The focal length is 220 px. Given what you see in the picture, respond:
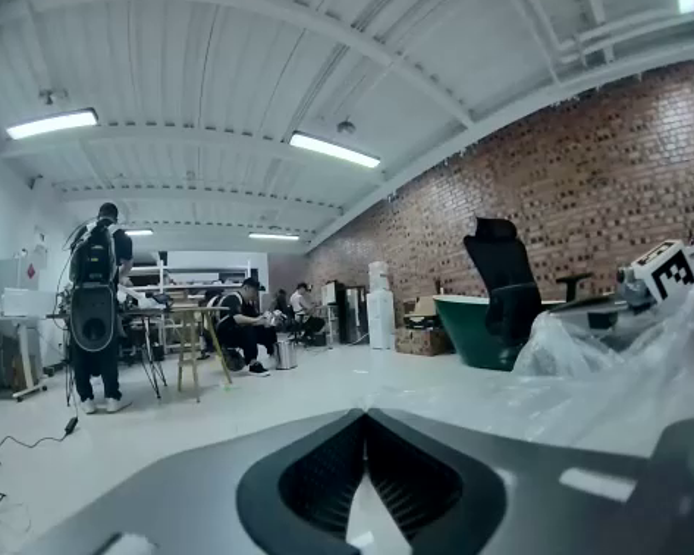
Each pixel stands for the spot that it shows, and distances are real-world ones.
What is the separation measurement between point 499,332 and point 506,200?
1.709 metres

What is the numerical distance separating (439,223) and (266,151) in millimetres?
2413

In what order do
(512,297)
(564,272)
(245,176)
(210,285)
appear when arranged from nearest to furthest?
(512,297) < (564,272) < (245,176) < (210,285)

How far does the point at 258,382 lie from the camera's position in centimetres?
183.4

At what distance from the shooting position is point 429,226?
2.818m

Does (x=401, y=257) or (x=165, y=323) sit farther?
(x=165, y=323)

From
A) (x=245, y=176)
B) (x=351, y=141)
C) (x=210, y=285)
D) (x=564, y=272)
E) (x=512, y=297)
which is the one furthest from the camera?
(x=210, y=285)

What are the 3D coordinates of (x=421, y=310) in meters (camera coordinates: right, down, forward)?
(0.853, 0.369, 2.417)

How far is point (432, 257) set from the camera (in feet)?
9.057

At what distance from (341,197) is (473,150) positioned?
2645mm

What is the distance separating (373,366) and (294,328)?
2.305 metres

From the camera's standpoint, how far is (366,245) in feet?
13.144

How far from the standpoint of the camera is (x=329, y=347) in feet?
11.894

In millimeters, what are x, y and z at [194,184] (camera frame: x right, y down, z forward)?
(-2572, -1619, 3316)

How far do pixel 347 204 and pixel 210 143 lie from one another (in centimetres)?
290.0

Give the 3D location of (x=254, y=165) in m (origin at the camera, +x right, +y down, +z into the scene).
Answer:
(-1.416, -1.733, 3.177)

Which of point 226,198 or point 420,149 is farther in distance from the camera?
point 226,198

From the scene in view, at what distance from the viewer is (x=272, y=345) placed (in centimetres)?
255.8

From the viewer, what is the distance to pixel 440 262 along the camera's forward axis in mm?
2641

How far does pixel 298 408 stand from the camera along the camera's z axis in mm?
1217

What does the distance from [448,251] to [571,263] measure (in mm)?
1362

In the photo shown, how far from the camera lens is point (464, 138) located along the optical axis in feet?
7.613

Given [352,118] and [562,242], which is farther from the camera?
[352,118]
